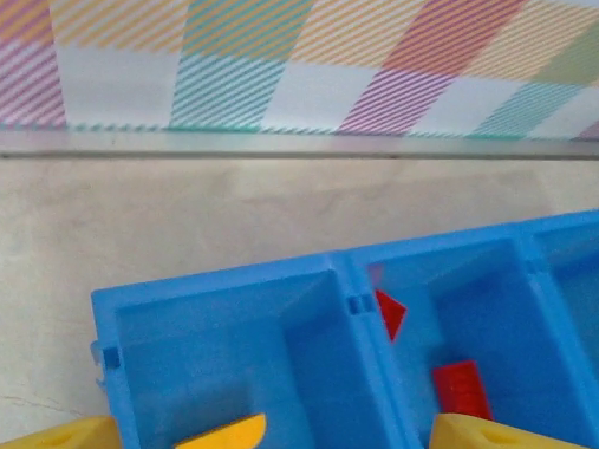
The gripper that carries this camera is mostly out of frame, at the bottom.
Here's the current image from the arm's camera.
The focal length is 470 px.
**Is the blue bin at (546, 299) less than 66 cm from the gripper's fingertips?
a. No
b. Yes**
b. Yes

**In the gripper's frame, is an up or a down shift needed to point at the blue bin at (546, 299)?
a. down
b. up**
a. down

